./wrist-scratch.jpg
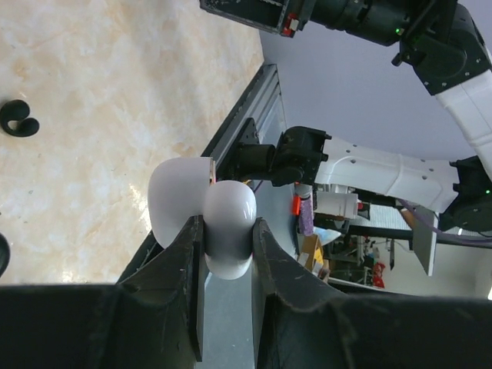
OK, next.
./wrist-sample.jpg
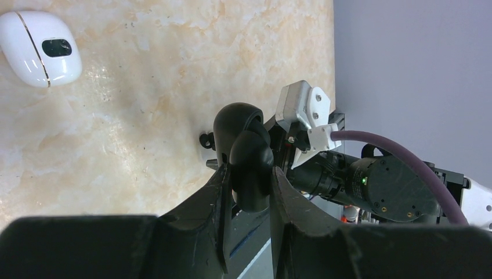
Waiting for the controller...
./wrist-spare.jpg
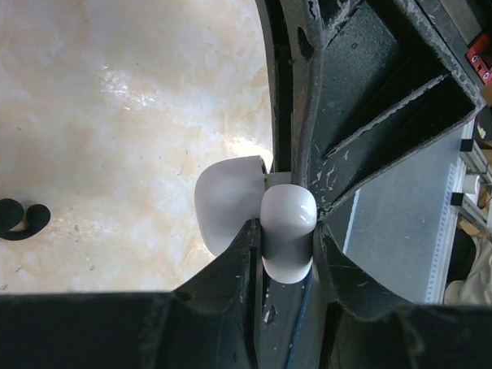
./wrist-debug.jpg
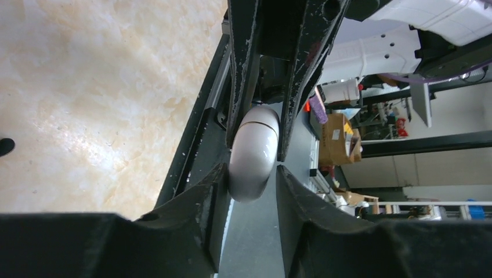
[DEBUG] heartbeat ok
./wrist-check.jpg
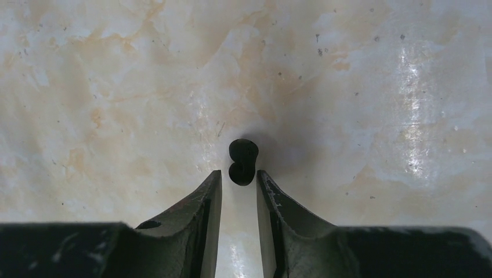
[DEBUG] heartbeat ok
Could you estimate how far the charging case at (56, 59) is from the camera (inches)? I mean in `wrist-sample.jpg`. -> It's roughly 7.5 in from the lens.
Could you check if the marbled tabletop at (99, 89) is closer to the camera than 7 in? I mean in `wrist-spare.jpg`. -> No.
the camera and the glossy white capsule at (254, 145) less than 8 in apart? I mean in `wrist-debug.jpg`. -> Yes.
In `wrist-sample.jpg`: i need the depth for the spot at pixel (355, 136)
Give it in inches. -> Its depth is about 7.7 in.
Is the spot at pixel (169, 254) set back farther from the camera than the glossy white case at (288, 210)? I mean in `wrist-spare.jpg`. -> Yes.
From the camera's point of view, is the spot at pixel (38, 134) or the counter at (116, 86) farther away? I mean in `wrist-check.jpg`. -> The spot at pixel (38, 134), by depth.
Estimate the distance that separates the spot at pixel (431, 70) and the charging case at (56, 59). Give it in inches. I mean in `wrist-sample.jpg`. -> That's roughly 29.3 in.
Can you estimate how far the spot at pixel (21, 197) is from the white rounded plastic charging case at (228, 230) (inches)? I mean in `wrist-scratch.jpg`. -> Around 7.5 in, point to point.
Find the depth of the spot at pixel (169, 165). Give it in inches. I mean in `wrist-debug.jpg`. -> Depth: 14.9 in.
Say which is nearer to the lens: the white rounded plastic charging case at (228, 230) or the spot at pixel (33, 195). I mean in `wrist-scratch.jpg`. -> The white rounded plastic charging case at (228, 230) is closer.
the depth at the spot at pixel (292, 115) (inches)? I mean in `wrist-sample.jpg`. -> 8.1 in.
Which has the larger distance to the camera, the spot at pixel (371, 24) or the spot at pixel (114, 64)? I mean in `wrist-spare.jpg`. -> The spot at pixel (114, 64).
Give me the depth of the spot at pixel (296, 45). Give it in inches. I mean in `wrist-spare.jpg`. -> Approximately 3.9 in.
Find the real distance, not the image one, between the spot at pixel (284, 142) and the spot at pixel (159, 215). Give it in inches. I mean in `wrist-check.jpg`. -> About 3.2 in.
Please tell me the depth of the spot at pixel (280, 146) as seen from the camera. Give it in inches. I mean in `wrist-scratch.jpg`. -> The depth is 20.9 in.
